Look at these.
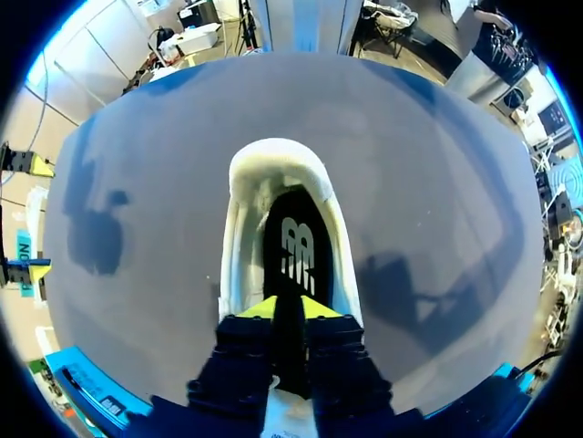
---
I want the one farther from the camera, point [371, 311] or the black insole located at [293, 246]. Point [371, 311]
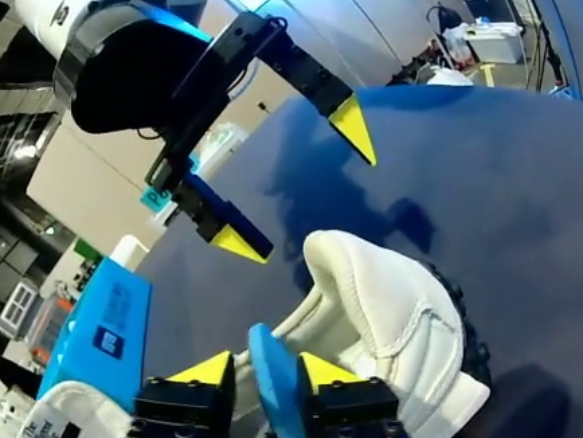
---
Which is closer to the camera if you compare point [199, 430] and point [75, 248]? Point [199, 430]
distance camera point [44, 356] 1.777 meters
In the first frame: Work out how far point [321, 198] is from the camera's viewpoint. 0.092 meters
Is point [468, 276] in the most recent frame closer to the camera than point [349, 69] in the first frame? Yes
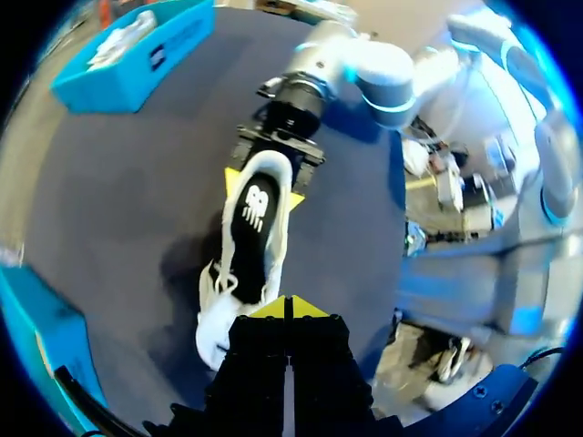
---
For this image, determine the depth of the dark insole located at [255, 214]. 0.257 meters
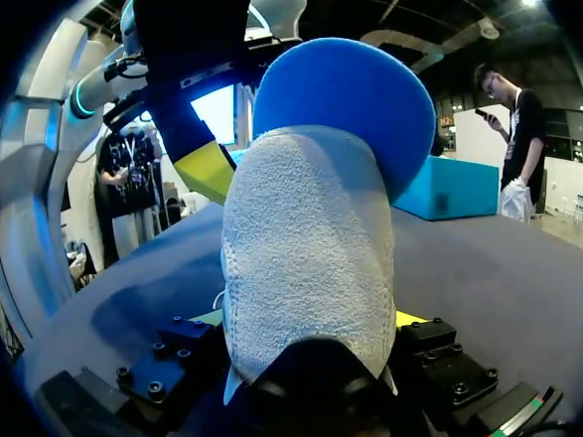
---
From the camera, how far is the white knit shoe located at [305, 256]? 0.060 meters
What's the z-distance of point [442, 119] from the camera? 4.571 meters
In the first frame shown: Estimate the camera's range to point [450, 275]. 0.177 meters
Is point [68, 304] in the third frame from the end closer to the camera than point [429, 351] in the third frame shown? No
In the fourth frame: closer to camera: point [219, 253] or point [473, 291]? Point [473, 291]
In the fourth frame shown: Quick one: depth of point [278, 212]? 0.065 meters
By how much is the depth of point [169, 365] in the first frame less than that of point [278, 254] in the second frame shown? 0.168 meters
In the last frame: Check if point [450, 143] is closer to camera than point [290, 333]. No
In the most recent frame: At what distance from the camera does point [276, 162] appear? 0.069 meters
